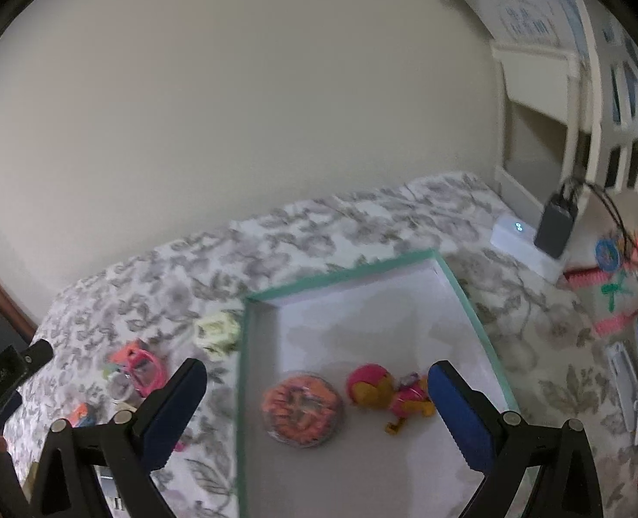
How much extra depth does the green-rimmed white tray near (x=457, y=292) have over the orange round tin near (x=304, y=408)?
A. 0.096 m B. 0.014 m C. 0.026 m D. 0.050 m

D. 0.050 m

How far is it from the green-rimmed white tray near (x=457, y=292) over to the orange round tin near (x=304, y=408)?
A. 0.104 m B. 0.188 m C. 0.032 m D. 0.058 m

B. 0.188 m

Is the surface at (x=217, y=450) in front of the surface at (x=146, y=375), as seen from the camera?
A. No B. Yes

B. Yes

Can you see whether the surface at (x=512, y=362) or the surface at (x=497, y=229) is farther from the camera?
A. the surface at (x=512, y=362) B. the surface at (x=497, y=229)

B. the surface at (x=497, y=229)

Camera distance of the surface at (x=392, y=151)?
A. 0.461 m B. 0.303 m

A. 0.461 m

